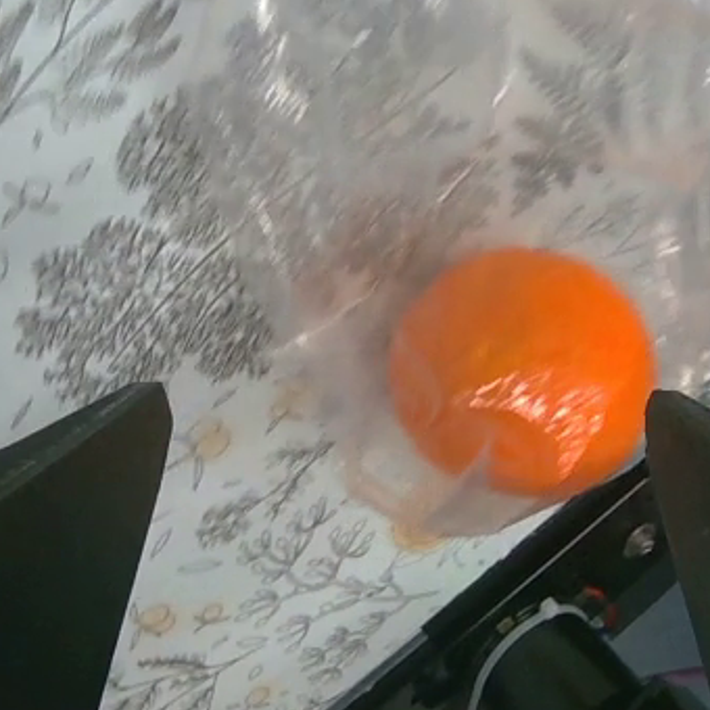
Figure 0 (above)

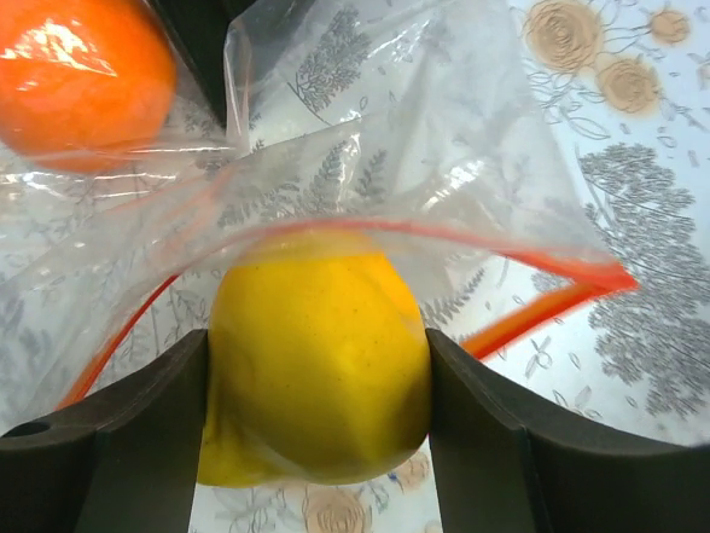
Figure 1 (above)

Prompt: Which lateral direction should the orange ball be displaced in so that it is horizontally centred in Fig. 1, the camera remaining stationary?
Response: Right

